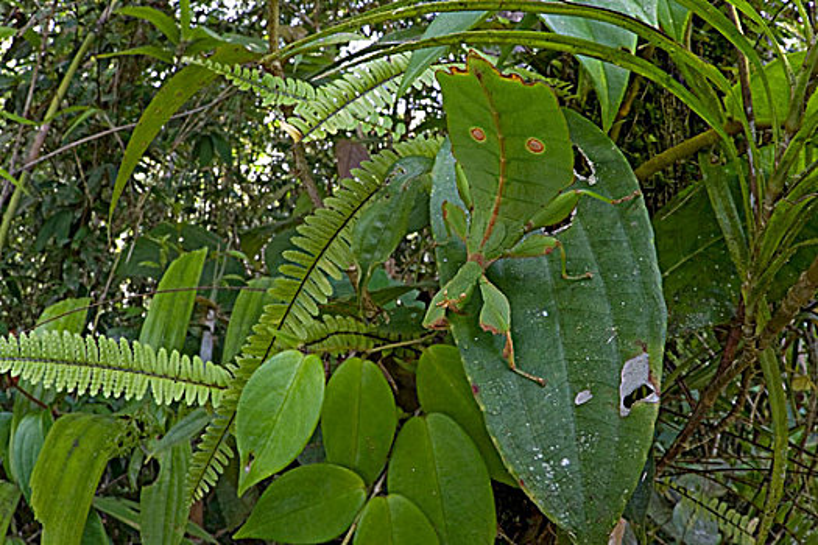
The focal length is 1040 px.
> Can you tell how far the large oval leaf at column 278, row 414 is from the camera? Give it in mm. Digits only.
376
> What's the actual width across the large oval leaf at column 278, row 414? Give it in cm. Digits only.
2.9
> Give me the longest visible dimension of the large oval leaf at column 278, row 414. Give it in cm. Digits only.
5.5
